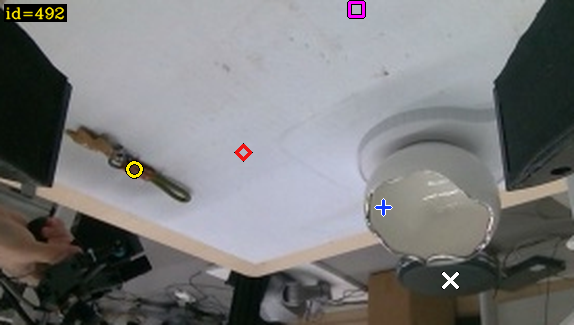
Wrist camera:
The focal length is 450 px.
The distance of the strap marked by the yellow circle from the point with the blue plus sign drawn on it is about 31.9 centimeters.
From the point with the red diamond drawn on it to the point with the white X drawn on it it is 104.8 centimeters.
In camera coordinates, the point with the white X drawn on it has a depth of 135.1 centimeters.
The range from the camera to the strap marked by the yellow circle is 58.9 centimeters.
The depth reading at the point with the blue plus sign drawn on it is 47.6 centimeters.
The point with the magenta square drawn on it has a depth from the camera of 36.0 centimeters.
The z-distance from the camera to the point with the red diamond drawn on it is 55.1 centimeters.
